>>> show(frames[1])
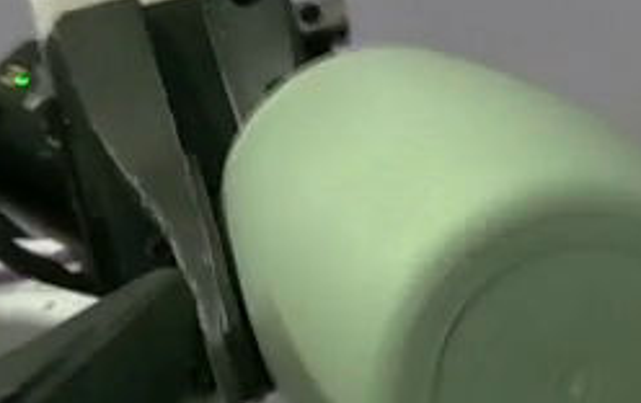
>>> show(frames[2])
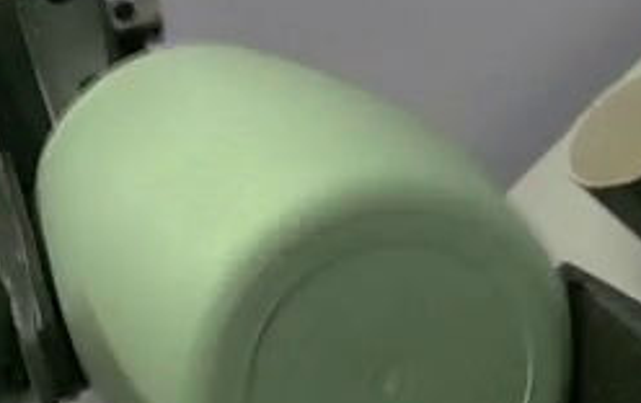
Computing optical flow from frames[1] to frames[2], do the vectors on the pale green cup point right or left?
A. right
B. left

B

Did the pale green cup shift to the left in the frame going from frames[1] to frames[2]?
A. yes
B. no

A

